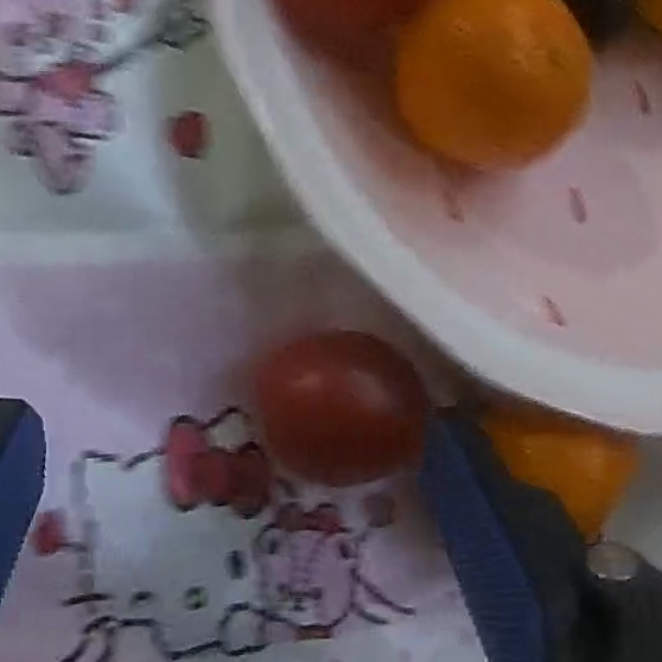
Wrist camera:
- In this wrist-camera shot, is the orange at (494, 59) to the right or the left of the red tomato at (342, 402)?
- Right.
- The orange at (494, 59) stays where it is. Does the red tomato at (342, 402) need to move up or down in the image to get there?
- Up.
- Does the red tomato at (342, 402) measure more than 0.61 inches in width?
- Yep.
